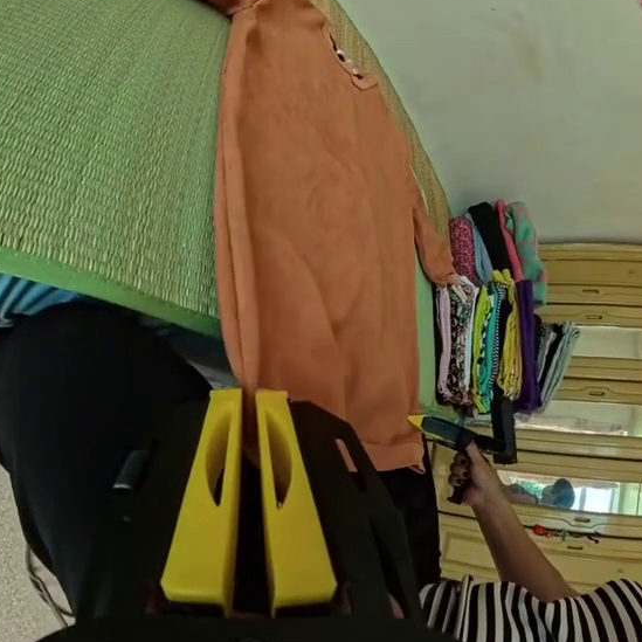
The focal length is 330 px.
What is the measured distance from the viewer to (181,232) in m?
0.339

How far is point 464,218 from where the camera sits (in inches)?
79.68

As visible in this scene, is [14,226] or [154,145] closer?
[14,226]

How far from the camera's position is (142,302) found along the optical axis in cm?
28.1

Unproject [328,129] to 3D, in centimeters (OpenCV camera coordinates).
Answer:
(3.2, -42.7, 69.3)

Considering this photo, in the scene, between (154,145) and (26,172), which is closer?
(26,172)

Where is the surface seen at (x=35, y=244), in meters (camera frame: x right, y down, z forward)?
(-0.218, -0.077, 0.199)

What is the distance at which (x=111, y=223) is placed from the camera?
26.1 centimetres

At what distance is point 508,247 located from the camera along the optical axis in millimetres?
1862

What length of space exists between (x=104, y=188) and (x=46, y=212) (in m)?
0.064

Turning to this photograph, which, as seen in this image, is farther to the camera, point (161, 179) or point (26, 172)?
point (161, 179)

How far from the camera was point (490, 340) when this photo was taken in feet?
4.330

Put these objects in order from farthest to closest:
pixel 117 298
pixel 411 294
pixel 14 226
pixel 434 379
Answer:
1. pixel 434 379
2. pixel 411 294
3. pixel 117 298
4. pixel 14 226

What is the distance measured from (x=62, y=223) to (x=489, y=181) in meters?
2.281

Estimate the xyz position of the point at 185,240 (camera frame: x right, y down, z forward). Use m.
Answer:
(-0.143, -0.094, 0.341)

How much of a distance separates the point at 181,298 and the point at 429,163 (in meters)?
1.913

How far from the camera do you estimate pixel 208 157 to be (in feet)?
1.310

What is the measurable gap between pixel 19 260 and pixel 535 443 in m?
2.728

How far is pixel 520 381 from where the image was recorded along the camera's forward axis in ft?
3.915

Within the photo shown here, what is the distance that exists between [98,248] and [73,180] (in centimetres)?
7.2

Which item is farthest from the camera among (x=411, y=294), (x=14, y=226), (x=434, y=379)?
(x=434, y=379)

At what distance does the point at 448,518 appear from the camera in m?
2.087

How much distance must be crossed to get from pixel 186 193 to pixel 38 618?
54.32 inches
